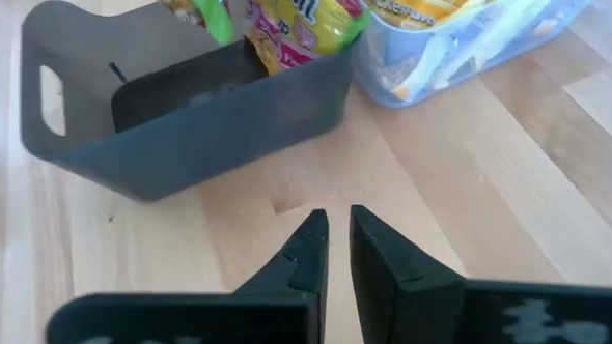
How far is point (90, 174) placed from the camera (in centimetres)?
17.1

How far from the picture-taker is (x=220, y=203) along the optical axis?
0.234 meters

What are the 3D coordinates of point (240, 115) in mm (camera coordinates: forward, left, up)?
(183, 36, 31)

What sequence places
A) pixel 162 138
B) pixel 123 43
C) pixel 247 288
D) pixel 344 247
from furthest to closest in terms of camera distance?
1. pixel 123 43
2. pixel 344 247
3. pixel 162 138
4. pixel 247 288

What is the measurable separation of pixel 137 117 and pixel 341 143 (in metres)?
0.166

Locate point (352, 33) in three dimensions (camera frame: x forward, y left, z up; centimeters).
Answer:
(17.2, -2.4, 7.1)

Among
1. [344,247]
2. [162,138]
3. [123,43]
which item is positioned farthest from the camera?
[123,43]

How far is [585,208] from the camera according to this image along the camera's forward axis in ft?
0.692

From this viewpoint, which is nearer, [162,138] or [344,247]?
[162,138]

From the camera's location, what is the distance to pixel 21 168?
26.3cm

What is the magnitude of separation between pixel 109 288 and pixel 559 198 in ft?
0.964

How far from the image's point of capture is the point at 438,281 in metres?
0.062

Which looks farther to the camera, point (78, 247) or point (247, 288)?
point (78, 247)

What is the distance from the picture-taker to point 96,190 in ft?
0.811

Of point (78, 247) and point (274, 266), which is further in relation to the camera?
point (78, 247)

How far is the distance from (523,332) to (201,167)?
20.3 cm

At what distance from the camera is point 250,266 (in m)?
0.212

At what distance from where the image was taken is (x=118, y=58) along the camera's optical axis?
270mm

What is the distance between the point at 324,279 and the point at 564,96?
27.4cm

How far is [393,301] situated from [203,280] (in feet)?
0.566

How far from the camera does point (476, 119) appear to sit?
248mm

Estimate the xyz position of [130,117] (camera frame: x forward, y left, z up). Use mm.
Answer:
(270, 143, 44)

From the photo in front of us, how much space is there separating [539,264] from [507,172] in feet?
0.202
